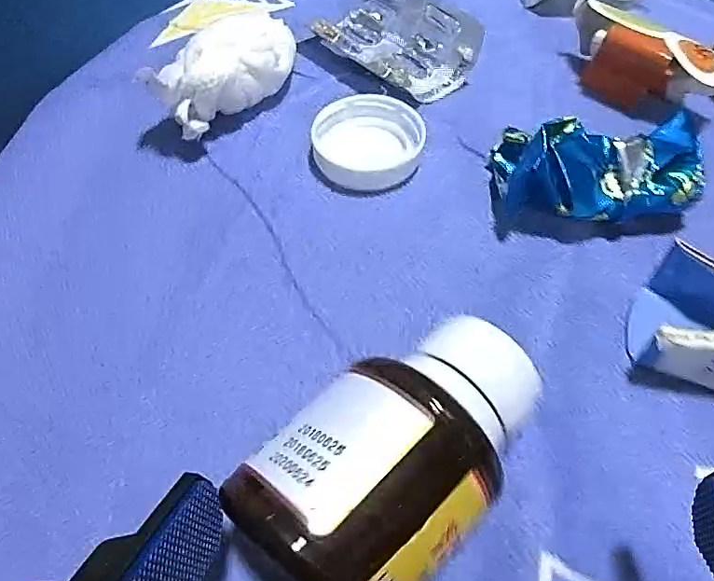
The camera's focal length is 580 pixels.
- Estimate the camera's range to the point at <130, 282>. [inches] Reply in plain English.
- About 6.8 inches from the camera.
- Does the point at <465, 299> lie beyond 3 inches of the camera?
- Yep.
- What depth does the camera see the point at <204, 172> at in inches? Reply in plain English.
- Roughly 7.9 inches from the viewpoint.
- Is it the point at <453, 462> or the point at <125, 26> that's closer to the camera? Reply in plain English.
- That's the point at <453, 462>.
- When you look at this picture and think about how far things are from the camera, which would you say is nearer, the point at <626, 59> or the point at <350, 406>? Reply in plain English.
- Going with the point at <350, 406>.
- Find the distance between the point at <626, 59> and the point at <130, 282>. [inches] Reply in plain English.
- My estimate is 8.4 inches.
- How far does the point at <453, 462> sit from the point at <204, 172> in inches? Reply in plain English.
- It comes to 5.6 inches.
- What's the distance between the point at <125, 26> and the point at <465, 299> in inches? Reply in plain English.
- I get 13.6 inches.
